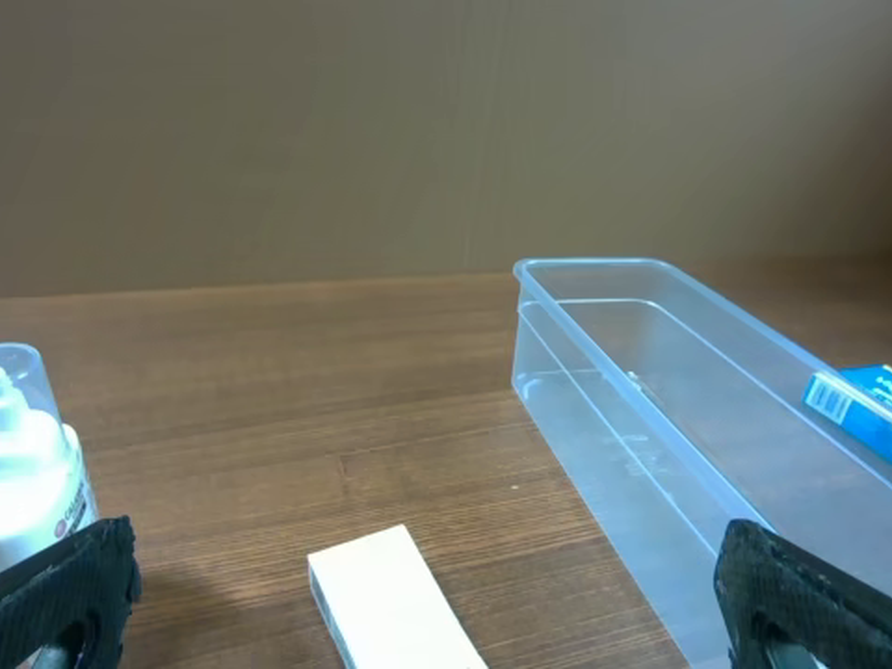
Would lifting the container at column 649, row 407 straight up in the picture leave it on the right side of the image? yes
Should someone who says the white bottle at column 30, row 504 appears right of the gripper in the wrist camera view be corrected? yes
